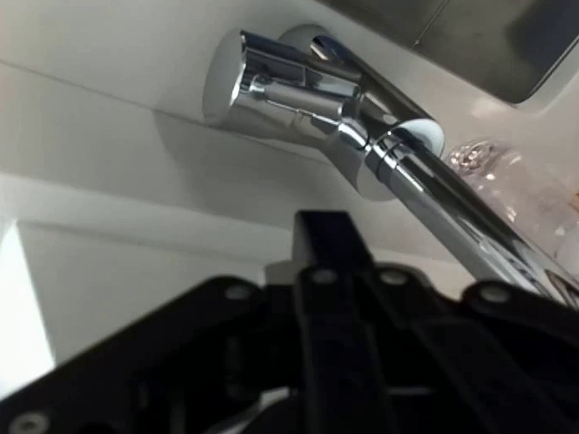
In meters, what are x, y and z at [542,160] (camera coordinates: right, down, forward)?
(0.238, -0.055, 0.620)

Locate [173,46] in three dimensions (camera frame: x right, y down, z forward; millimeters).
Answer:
(-65, -95, 333)

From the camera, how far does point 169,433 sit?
103mm

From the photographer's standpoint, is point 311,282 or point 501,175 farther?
point 501,175

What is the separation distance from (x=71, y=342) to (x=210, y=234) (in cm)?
10.5

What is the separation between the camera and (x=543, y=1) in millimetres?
608

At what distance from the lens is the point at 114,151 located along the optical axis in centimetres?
28.7

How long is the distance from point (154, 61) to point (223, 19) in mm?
46

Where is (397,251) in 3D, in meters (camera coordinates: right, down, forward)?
(0.070, 0.023, 0.422)

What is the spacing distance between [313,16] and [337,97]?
88 millimetres

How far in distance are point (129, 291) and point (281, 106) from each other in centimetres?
11.3

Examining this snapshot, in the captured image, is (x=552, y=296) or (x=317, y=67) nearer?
(x=552, y=296)

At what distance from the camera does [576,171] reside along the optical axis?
0.669 metres

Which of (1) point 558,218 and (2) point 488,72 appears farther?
(2) point 488,72

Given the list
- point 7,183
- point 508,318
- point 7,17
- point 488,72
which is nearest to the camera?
point 508,318

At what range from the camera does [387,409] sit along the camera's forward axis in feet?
0.279

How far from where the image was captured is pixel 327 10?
0.375 meters

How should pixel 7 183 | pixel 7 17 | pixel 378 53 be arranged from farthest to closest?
pixel 378 53 > pixel 7 17 > pixel 7 183

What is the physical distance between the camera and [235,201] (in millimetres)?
320

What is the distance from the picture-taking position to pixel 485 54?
653 mm

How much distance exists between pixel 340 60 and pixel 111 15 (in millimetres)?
132

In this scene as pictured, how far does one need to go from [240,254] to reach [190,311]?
20.7 centimetres

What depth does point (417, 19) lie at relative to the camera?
652 mm
